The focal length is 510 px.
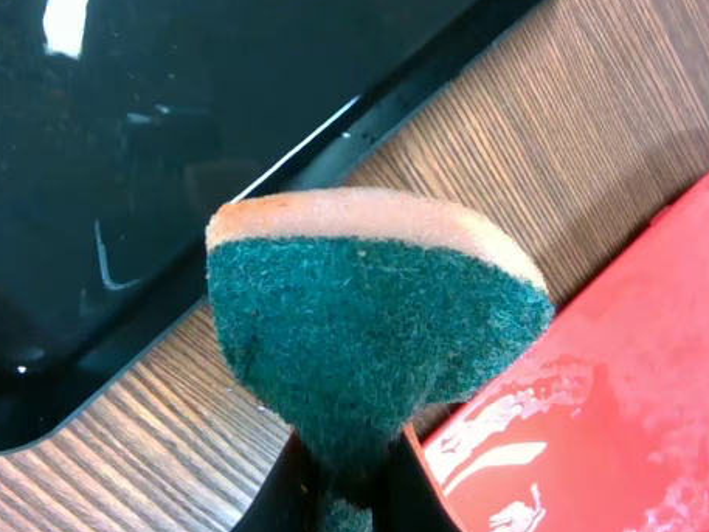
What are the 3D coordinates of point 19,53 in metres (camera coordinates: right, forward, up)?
(-0.100, 0.147, 0.063)

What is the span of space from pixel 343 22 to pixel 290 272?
0.135 meters

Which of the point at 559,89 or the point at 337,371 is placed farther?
the point at 559,89

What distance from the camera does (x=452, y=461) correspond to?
234mm

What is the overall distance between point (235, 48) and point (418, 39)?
0.066 metres

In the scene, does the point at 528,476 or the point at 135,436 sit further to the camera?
the point at 528,476

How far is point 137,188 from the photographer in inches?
6.51

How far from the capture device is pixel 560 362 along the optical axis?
0.243 metres

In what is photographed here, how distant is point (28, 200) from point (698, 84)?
28.4cm

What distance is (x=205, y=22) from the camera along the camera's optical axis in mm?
161

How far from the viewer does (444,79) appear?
153 mm

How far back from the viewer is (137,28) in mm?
155

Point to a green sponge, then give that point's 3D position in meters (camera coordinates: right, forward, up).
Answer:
(351, 317), at (0.000, 0.070, -0.007)

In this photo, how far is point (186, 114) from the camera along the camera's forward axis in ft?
0.542

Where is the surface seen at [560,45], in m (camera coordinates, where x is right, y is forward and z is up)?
(0.086, 0.207, 0.091)

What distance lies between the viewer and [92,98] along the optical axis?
0.511 feet

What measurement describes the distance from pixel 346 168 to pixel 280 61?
5.0 centimetres

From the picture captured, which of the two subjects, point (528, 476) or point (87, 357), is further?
point (528, 476)
